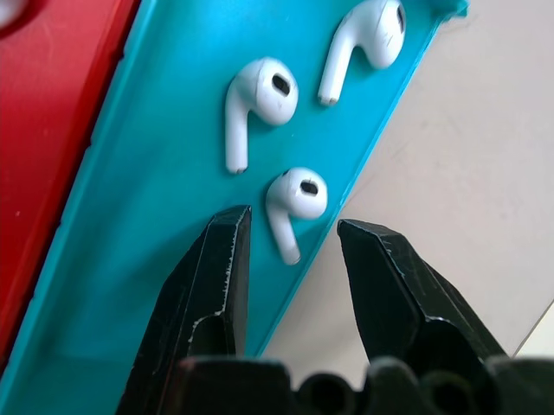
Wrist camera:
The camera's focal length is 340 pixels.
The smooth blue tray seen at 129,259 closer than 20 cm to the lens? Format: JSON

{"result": true}

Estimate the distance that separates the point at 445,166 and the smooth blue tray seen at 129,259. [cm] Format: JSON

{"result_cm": 12}

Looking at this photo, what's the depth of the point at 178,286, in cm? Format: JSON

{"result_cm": 6}

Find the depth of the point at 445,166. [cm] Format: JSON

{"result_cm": 13}

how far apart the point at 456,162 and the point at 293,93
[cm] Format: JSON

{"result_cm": 8}

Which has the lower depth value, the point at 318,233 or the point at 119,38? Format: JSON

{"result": "point at 119,38"}

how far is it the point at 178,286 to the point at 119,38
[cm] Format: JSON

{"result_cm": 5}

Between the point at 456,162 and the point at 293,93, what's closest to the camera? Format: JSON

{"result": "point at 293,93"}

